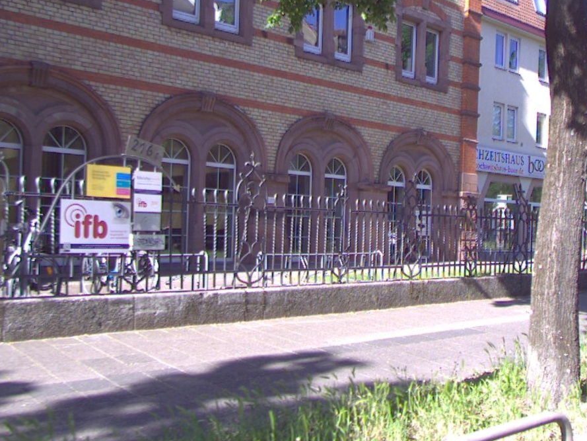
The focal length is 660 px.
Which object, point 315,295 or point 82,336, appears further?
point 315,295

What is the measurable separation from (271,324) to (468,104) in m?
14.0

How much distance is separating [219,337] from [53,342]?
153 cm

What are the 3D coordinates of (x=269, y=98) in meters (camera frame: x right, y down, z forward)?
(-0.54, -2.68, 15.14)

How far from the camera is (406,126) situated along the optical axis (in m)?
18.0

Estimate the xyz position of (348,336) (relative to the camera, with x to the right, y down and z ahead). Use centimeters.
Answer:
(58, 116, 676)

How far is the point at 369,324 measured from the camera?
24.8 feet

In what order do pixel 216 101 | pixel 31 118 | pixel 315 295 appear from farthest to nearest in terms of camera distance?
pixel 216 101 → pixel 31 118 → pixel 315 295

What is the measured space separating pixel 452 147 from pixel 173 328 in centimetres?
1409

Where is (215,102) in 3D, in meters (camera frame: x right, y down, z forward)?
(-1.66, -2.43, 14.28)

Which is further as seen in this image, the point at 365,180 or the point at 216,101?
the point at 365,180

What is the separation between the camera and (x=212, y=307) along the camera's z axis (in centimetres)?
732

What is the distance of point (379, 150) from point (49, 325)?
40.4 ft

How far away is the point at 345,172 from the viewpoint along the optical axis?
56.3 feet

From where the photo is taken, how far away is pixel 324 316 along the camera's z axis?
7980mm

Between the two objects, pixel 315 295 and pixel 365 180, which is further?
pixel 365 180

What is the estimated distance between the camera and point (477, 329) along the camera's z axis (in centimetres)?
749

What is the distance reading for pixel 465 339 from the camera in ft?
22.5

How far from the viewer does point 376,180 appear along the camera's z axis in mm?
17318

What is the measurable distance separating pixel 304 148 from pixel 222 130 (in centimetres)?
236

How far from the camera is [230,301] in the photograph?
7.48 meters

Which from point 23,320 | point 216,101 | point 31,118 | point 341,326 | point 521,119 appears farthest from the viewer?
point 521,119

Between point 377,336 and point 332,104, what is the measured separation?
33.7 feet
